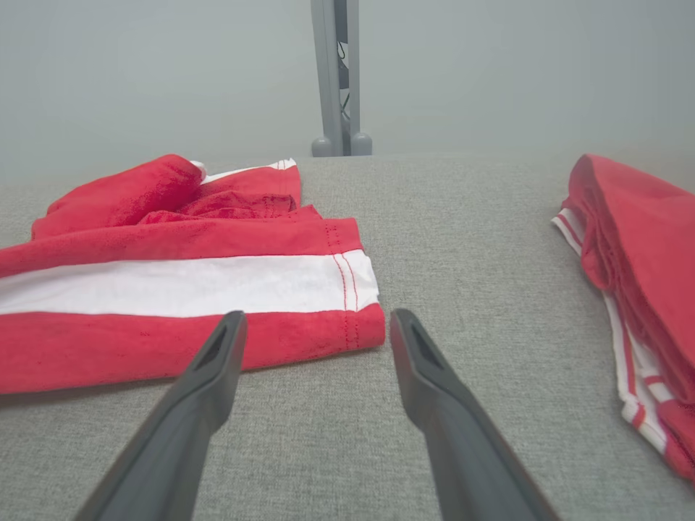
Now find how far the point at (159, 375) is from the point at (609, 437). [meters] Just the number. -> 0.196
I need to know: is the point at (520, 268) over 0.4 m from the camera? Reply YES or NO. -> NO
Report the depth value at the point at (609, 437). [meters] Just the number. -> 0.147
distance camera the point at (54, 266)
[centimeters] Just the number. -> 16.5
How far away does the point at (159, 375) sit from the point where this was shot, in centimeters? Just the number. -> 15.6
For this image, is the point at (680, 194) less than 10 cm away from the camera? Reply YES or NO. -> NO
